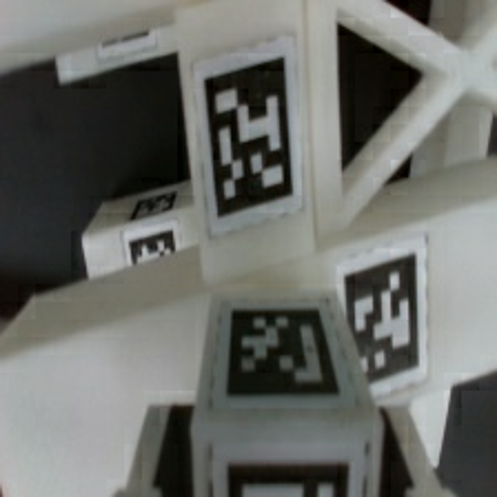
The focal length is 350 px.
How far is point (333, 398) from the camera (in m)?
0.062
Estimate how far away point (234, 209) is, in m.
0.091
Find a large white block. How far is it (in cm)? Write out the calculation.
Location: (285, 404)
Edges: (198, 394), (369, 394)
Size in the image = 369 - 198 = 171 px
True size ≈ 3.0 cm
Distance = focal length · true size / size in the image = 350 · 3.0 / 171 = 6.1 cm
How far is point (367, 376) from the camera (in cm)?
10.0
